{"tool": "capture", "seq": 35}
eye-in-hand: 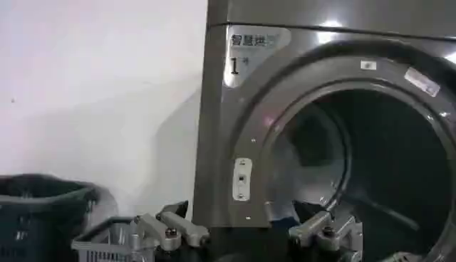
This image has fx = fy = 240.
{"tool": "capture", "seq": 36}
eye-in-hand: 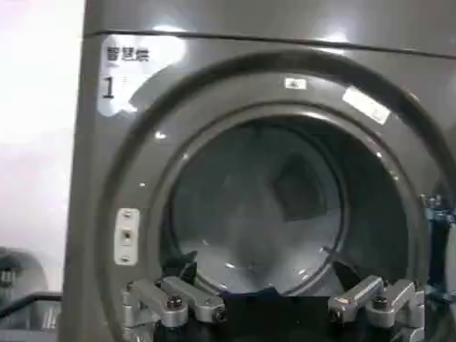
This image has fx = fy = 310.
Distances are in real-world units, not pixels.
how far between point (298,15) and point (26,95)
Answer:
~35.9 cm
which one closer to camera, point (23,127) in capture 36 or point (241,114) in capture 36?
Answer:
point (241,114) in capture 36
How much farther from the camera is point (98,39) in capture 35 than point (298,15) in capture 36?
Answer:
18.6 cm
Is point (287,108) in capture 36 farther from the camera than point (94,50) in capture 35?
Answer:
no
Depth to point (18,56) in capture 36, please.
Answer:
~39.5 cm
